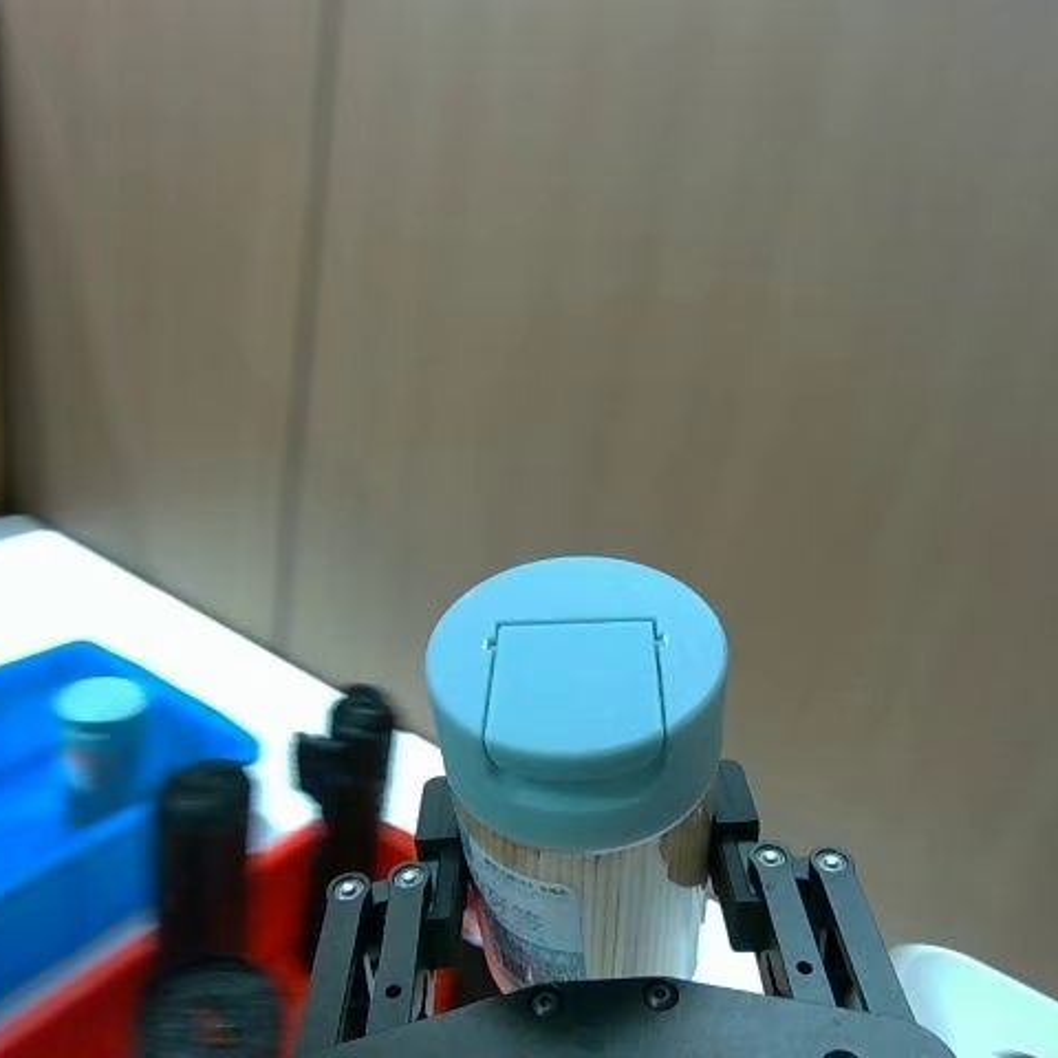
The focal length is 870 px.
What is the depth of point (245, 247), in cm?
65.8
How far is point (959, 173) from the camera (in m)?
0.41
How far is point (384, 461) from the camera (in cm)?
64.1
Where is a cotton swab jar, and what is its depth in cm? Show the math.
Location: (576, 671)
Endpoints: (449, 779), (717, 761)
Span in the image = √((717 − 449)² + (779 − 761)²) = 269 px
Physical span ≈ 3.8 cm
Depth = focal length × physical span / span in the image = 870 × 3.8 / 269 = 12.3 cm
